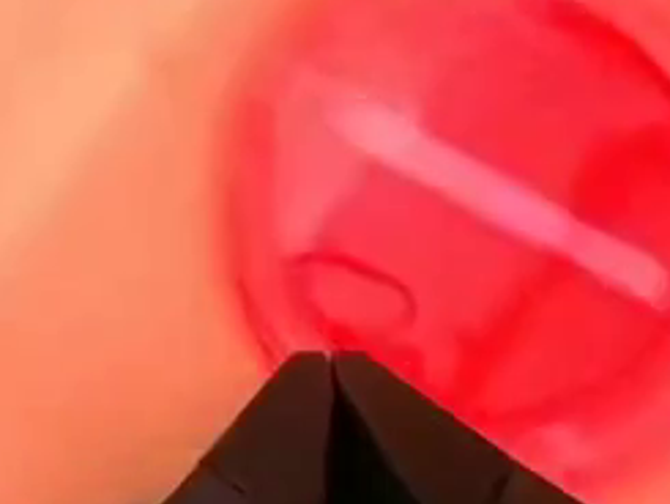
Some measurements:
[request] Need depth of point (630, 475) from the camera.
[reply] 258 mm
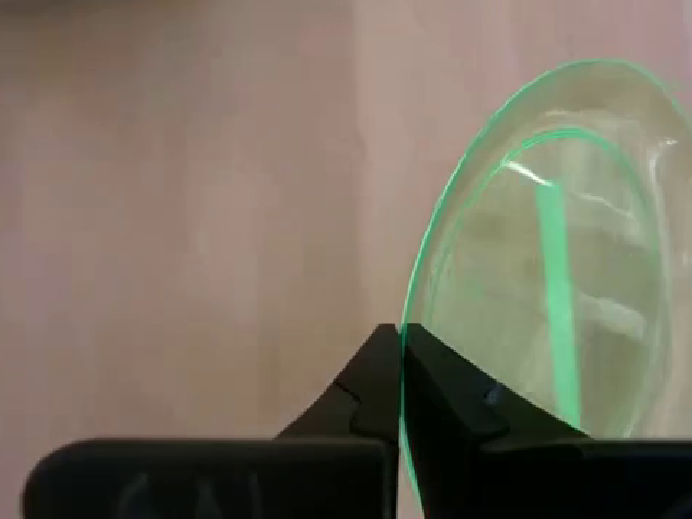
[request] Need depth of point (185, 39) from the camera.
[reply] 191 mm
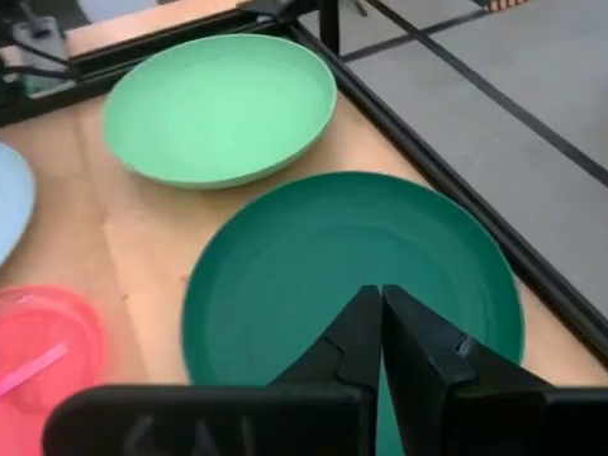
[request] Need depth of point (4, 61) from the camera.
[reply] 481 mm
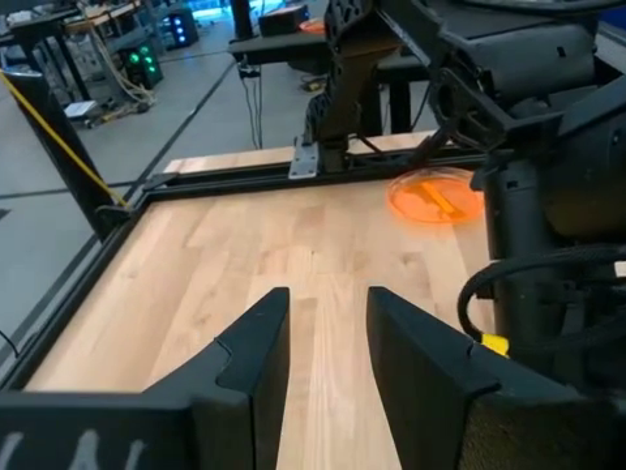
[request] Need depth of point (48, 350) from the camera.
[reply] 534 mm
